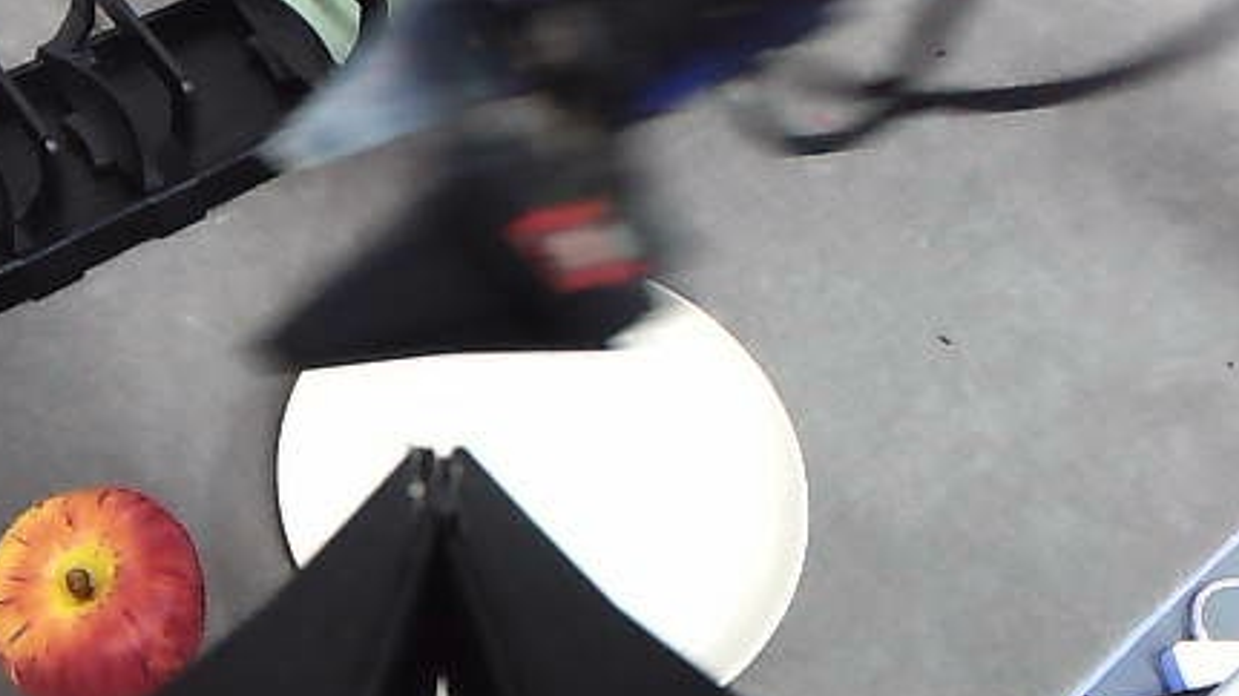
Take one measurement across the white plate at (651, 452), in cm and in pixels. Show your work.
Physical size ≈ 20.0 cm
Opposite edges: (302, 375), (805, 516)
Size in pixels = √((805 − 302)² + (516 − 375)²) = 522 px
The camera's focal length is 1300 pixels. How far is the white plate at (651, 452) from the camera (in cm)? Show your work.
Distance = focal length × physical size / size in pixels = 1300 × 20.0 / 522 = 49.8 cm
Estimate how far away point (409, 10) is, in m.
0.30
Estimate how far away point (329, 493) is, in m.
0.49
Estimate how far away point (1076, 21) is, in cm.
71.0
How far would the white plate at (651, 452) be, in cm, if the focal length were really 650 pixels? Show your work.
Distance = focal length × physical size / size in pixels = 650 × 20.0 / 522 = 24.9 cm
